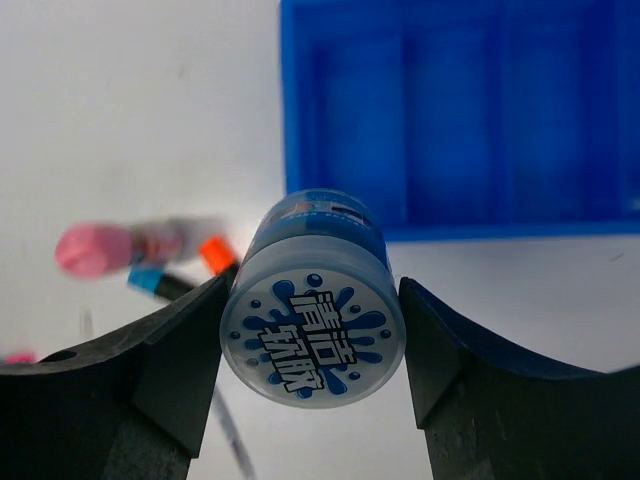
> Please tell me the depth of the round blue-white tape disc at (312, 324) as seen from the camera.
Estimated at 5.0 in.
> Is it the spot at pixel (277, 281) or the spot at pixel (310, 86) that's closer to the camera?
the spot at pixel (277, 281)
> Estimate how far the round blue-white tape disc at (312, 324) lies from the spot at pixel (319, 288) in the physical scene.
Just about 0.5 in.
